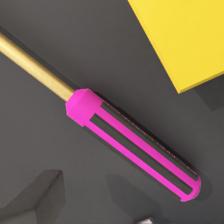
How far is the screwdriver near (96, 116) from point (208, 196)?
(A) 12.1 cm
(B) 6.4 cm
B
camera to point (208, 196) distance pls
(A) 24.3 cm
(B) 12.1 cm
B
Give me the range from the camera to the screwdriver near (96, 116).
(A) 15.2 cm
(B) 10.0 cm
B
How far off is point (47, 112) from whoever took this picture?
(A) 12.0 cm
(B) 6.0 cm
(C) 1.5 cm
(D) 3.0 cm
A
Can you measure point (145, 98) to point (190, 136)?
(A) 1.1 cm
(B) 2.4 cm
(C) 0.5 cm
B
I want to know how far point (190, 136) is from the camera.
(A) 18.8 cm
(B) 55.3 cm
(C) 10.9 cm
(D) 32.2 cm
C
